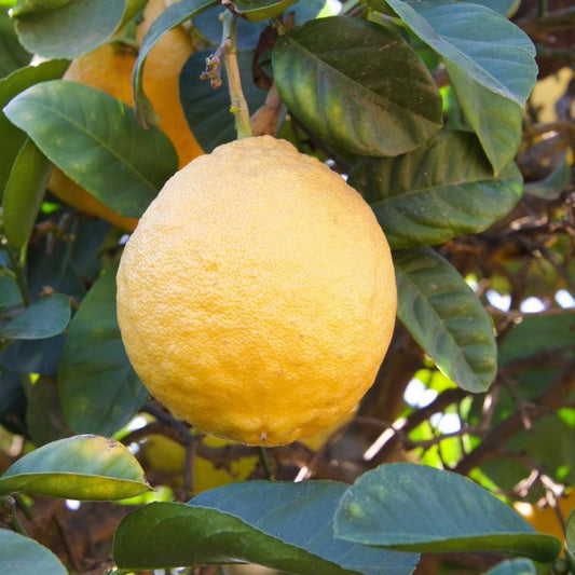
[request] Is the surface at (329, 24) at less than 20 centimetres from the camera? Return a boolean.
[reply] False
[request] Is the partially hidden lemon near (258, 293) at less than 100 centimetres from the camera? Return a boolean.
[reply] True
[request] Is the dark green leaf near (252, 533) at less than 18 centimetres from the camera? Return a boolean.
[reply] False
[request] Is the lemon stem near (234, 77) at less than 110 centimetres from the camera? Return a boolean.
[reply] True
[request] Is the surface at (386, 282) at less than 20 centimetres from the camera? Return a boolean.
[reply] False
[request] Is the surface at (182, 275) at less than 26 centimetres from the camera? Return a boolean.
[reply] False
